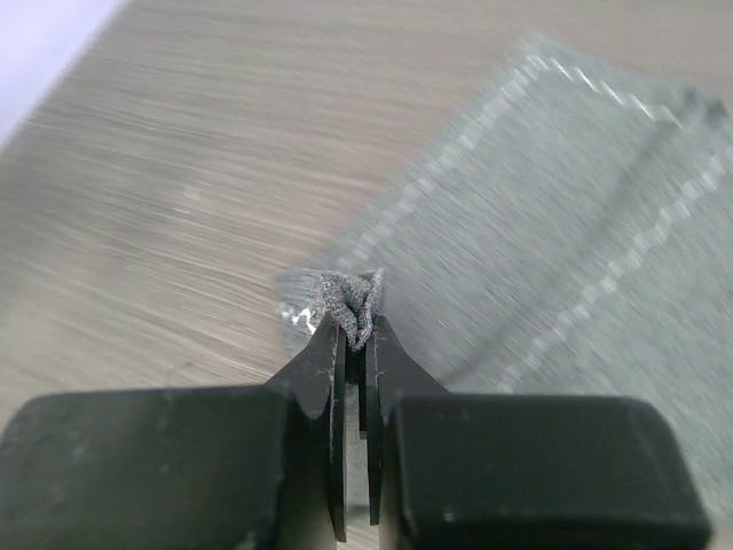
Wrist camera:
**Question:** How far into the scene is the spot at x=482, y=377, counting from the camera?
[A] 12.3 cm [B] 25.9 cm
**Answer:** B

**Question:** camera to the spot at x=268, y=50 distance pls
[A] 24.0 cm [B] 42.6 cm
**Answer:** B

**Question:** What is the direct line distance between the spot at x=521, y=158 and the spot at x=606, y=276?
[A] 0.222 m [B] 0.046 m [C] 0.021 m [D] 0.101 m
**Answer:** D

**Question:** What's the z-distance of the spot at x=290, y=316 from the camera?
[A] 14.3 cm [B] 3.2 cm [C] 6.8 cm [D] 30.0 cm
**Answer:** D

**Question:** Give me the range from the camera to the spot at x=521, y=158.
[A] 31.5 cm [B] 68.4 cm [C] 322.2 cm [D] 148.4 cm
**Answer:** A

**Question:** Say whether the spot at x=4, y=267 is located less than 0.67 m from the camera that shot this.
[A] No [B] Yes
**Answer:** B

